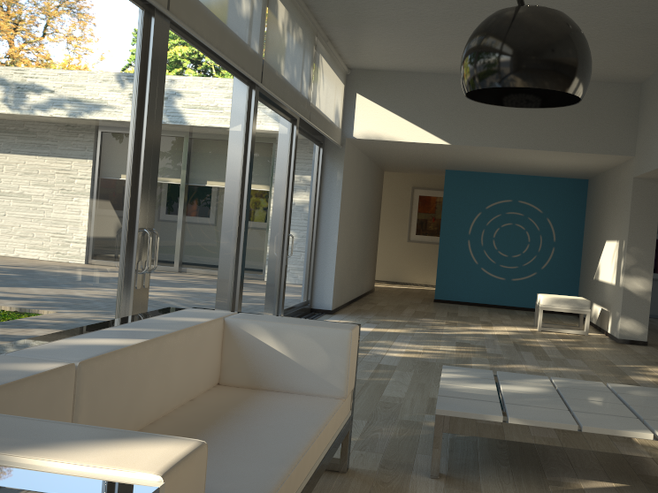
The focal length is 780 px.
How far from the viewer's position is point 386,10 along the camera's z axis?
7013mm

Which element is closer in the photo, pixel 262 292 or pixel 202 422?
pixel 202 422

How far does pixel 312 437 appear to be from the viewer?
254cm

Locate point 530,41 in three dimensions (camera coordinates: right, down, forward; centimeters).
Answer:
(41, -42, 159)

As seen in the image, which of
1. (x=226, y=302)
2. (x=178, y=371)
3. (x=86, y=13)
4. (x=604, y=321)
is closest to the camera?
(x=178, y=371)

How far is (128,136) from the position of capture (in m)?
3.86

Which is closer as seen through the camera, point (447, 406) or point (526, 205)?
point (447, 406)

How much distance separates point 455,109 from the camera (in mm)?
9452

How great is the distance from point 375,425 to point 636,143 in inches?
246

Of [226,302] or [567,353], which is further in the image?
[567,353]

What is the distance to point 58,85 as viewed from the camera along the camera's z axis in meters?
3.18

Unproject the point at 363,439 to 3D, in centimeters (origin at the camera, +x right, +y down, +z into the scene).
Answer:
(17, 98, 397)

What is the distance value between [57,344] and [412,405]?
2.98 meters

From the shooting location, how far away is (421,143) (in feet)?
31.6

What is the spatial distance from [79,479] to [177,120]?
3502 millimetres

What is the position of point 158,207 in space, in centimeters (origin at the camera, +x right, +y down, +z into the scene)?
(-93, -22, 431)

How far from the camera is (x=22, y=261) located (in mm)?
3029

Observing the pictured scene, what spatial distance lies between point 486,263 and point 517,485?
31.4ft

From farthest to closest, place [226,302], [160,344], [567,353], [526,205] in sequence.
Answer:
[526,205], [567,353], [226,302], [160,344]

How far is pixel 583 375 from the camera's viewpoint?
6.55 metres

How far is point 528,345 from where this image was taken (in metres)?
8.32

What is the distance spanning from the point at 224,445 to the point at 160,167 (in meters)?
2.27

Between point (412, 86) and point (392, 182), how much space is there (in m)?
7.36
